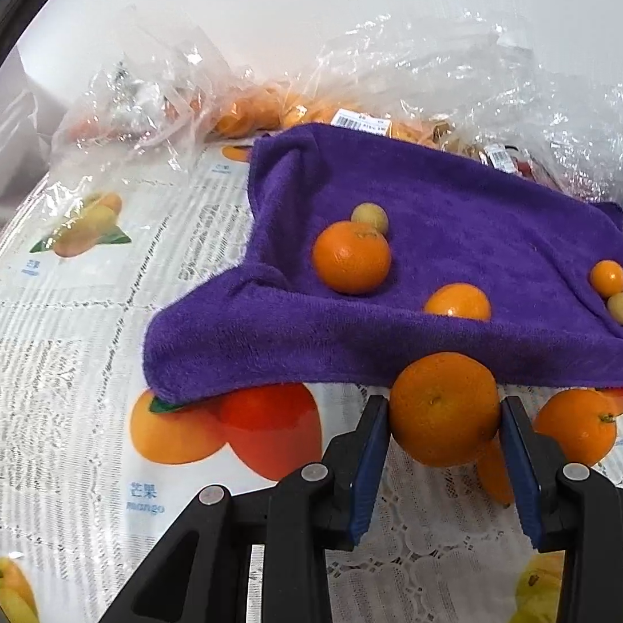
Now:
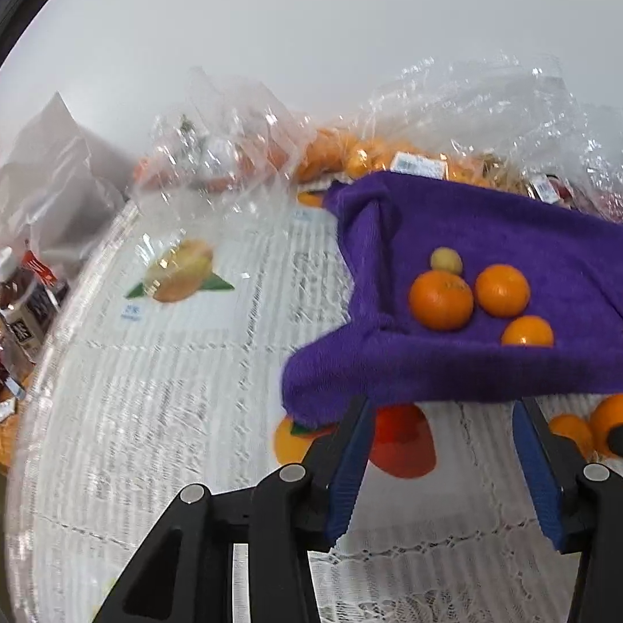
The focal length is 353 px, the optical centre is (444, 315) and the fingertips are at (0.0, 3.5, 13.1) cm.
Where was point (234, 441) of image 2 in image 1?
[94, 415]
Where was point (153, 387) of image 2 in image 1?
[34, 347]
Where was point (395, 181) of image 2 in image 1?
[327, 133]
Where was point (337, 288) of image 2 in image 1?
[239, 244]
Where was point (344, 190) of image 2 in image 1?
[265, 138]
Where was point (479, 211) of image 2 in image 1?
[422, 174]
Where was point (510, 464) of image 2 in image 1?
[424, 472]
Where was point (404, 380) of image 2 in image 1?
[291, 352]
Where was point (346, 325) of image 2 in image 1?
[217, 277]
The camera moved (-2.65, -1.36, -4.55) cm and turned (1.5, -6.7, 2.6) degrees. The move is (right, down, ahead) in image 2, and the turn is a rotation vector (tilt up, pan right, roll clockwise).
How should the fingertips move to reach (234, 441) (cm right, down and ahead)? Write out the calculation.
Match in image 1: (94, 415)
Lens distortion: too large to triangulate
Estimated depth ~ 14.7 cm
Right of the camera ~ -10.6 cm
Down from the camera ~ 6.4 cm
From the fingertips = (right, down, depth) - fingertips = (-10.6, 6.4, 14.7) - (0.0, 3.5, 13.1) = (-10.6, 2.9, 1.6) cm
Between the fingers? no
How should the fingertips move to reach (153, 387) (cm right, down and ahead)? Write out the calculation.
Match in image 1: (34, 347)
Lens distortion: too large to triangulate
Estimated depth ~ 14.8 cm
Right of the camera ~ -16.8 cm
Down from the camera ~ 4.1 cm
From the fingertips = (right, down, depth) - fingertips = (-16.8, 4.1, 14.8) - (0.0, 3.5, 13.1) = (-16.8, 0.6, 1.7) cm
Between the fingers? no
